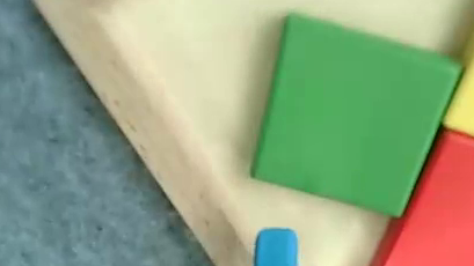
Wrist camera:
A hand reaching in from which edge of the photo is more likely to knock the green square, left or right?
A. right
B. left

A

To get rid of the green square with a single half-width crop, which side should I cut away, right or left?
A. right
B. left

A

